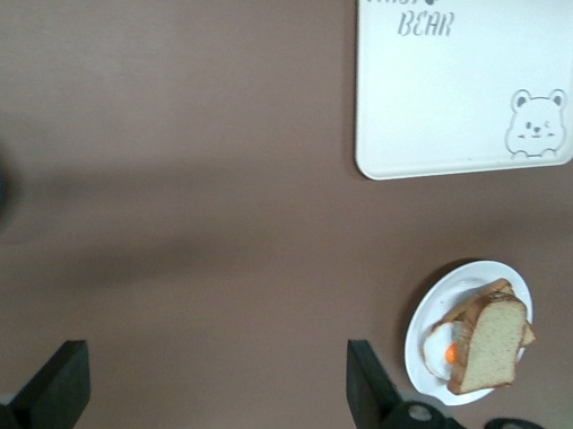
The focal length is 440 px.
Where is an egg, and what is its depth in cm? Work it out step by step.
Pixel: (440, 343)
Edges: (423, 346), (456, 351)
Size in pixels = √((456 − 423)² + (351 − 346)²) = 33 px
Real size ≈ 4.7 cm
Distance = focal length × real size ÷ size in pixels = 440 × 4.7 ÷ 33 = 62.7 cm
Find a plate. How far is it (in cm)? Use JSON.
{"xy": [472, 54], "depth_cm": 57.6}
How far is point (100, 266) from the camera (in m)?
0.476
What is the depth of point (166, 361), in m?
0.518
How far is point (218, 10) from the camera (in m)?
0.469
